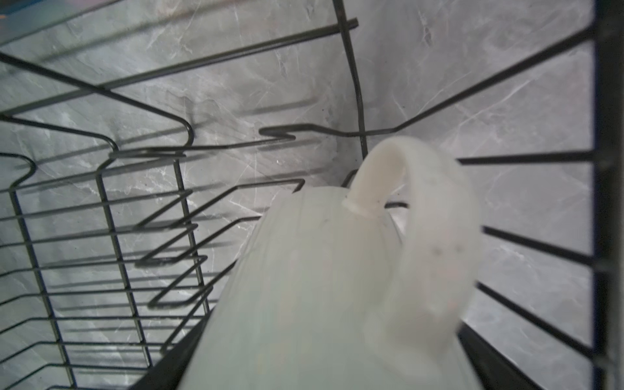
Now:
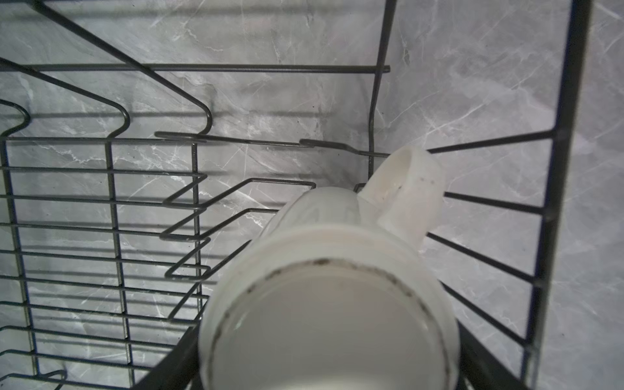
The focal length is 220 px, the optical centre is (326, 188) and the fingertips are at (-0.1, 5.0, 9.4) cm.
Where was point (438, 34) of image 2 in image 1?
[465, 2]
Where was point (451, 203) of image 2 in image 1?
[497, 203]
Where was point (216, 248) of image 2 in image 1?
[218, 266]
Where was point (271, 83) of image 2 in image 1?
[271, 87]
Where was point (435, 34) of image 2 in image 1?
[461, 3]
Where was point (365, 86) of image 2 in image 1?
[381, 79]
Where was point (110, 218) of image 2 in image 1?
[114, 250]
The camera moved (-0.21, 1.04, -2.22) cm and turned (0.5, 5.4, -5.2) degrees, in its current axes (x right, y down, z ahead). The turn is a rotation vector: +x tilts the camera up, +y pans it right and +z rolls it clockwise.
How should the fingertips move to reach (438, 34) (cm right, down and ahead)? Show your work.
In image 1: (465, 2)
Lens distortion: small
With the camera's turn undone = (465, 2) rotated by (-0.5, -5.4, 5.2) degrees = (452, 27)
Shift in x = 452 - 438 = 14 px
Pixels from centre = 452 - 326 = 126 px
Depth = (focal length * move right - pixels from centre * move ahead) / shift = (220 * (-0.21) - 126 * (-2.22)) / 14 = (-46.2 - (-279.72)) / 14 = 233.52 / 14 = 16.7 cm
Right of the camera: about 8.5 cm
Down from the camera: about -11.0 cm
Offset = (right, down, depth) - fingertips = (8.5, -11.0, 16.7) - (-0.1, 5.0, 9.4) = (8.6, -16.0, 7.3) cm
Between the fingers? no
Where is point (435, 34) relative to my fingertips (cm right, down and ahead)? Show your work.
In image 1: (461, 3)
Lens distortion: small
With the camera's turn undone = (461, 3) rotated by (-0.5, -5.4, 5.2) degrees = (448, 27)
Shift in x = 448 - 435 = 13 px
Pixels from centre = 448 - 326 = 122 px
Depth = (focal length * move right - pixels from centre * move ahead) / shift = (220 * (-0.21) - 122 * (-2.22)) / 13 = (-46.2 - (-270.84)) / 13 = 224.64 / 13 = 17.3 cm
Right of the camera: about 8.6 cm
Down from the camera: about -11.4 cm
Offset = (right, down, depth) - fingertips = (8.6, -11.4, 17.3) - (-0.1, 5.0, 9.4) = (8.7, -16.4, 7.9) cm
Between the fingers? no
